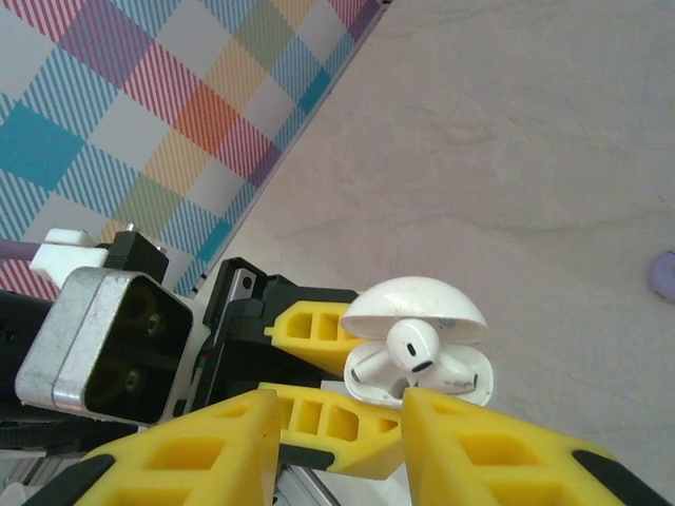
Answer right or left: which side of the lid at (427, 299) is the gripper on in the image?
Left.

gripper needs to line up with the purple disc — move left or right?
Right.

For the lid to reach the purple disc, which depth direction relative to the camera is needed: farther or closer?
Farther.

